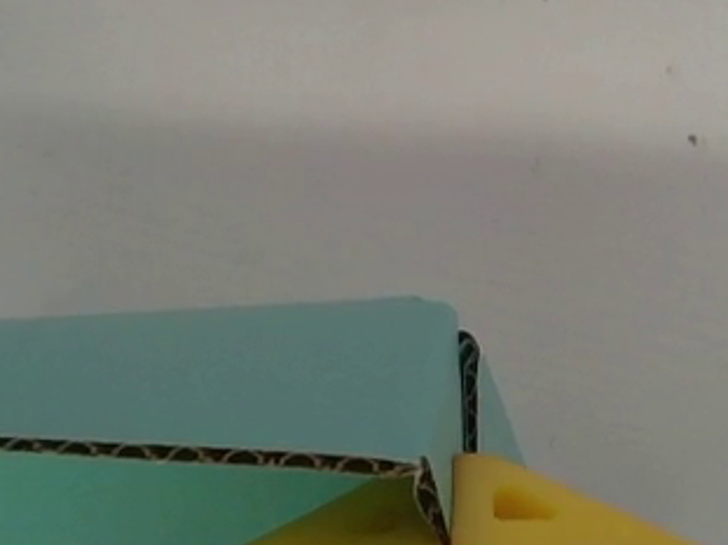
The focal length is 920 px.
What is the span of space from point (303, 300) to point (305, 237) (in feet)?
0.053

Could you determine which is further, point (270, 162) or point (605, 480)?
point (270, 162)

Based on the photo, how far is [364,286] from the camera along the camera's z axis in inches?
8.67

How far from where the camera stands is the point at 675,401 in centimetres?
19.6

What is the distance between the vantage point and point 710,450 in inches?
7.54

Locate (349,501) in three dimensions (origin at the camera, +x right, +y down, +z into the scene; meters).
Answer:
(-0.001, 0.021, 0.086)

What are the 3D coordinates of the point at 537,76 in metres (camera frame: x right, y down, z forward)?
(0.044, -0.050, 0.228)

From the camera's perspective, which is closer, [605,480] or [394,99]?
[605,480]

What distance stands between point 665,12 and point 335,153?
0.093m

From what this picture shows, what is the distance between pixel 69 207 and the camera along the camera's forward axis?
0.245m

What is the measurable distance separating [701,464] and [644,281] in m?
0.041

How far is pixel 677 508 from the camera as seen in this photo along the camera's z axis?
18.9 centimetres

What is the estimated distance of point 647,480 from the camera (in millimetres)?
193

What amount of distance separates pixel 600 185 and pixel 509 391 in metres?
0.054

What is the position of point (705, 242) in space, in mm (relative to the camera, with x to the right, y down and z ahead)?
(78, -7, 205)

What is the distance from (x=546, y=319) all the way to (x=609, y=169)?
0.132 ft

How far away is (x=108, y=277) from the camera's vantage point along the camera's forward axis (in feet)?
0.772

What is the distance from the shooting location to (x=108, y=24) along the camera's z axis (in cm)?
26.3

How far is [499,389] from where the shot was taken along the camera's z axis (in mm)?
205
